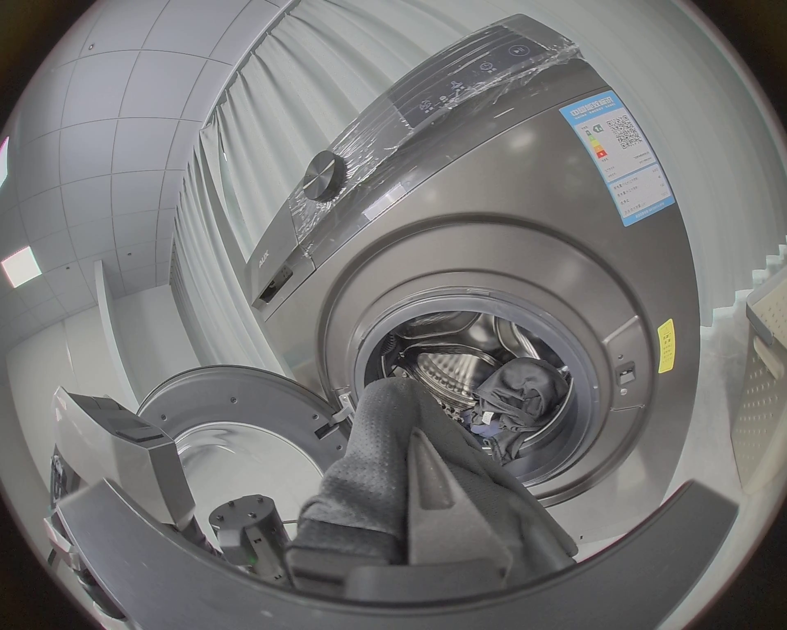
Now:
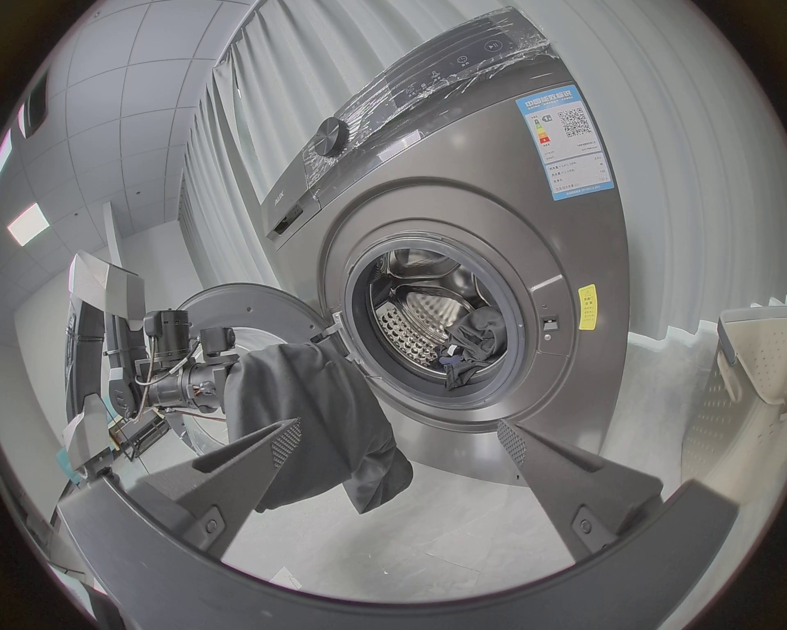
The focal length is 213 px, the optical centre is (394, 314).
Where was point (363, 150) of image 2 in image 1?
[368, 187]
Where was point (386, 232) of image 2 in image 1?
[407, 291]
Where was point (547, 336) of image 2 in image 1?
[624, 390]
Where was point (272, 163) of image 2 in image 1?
[258, 224]
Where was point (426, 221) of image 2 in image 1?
[462, 272]
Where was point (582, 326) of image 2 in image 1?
[661, 369]
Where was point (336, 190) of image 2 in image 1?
[335, 243]
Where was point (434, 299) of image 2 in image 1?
[450, 358]
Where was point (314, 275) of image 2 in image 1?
[312, 351]
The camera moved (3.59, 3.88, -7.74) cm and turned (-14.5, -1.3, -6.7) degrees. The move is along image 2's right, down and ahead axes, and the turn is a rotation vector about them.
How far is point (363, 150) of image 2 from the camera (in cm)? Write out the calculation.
Same point in image 1: (368, 187)
Lens distortion: too large to triangulate
Estimated depth ≈ 23.8 cm
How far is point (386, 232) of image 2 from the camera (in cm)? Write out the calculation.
Same point in image 1: (407, 291)
Lens distortion: small
Without the rotation = (407, 291) rotated by (14.5, 1.3, 6.7) degrees = (419, 236)
Shift in x = 419 - 386 = 33 px
Pixels from centre = 419 - 394 = 25 px
Depth = (focal length * move right - pixels from centre * move ahead) / shift = (213 * 3.59 - 25 * (-7.74)) / 33 = (764.67 - (-193.5)) / 33 = 958.17 / 33 = 29.0 cm
